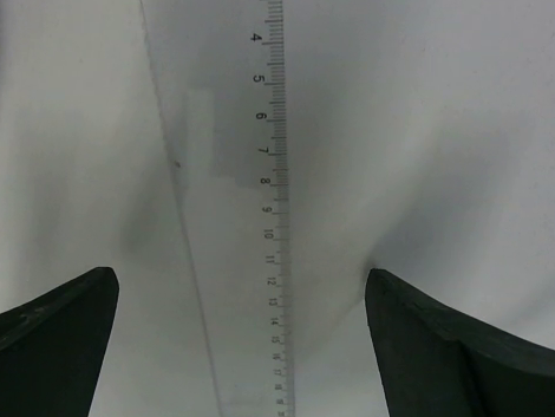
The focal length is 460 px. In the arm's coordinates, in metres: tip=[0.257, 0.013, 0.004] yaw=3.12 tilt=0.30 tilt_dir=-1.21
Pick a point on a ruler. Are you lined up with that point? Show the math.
Ruler: pixel (213, 8)
Going straight down, the gripper lands at: (241, 270)
Gap right in the picture ≈ -0.004 m
Gap up in the picture ≈ 0.080 m
Picture right, in the arm's axes = (cos(yaw), sin(yaw)) = (cos(3.12), sin(3.12)) = (-1.000, 0.022)
Picture up, in the arm's axes = (-sin(yaw), cos(yaw)) = (-0.022, -1.000)
Move = gap right × picture right + gap up × picture up = -0.004 × (-1.000, 0.022) + 0.080 × (-0.022, -1.000) = (0.002, -0.080) m
Goal = tip + move = (0.257, 0.013) + (0.002, -0.080) = (0.259, -0.067) m
Length of the move = √(0.002² + (-0.080)²) = 0.080 m
Lined up (within 0.02 m)? 0.080 ≥ 0.02, so no
